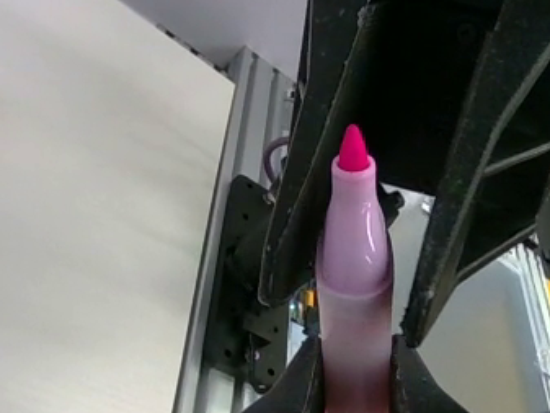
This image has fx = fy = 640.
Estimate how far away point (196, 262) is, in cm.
50.9
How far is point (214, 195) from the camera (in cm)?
56.6
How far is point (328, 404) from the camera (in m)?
0.128
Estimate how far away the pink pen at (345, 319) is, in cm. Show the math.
Actual size ≈ 1.3 cm
Endpoints: (320, 321), (390, 317)
Size in pixels = sqrt((390 - 320)^2 + (321 - 317)^2) = 70 px
Depth = focal length * actual size / size in pixels = 640 * 1.3 / 70 = 11.9 cm
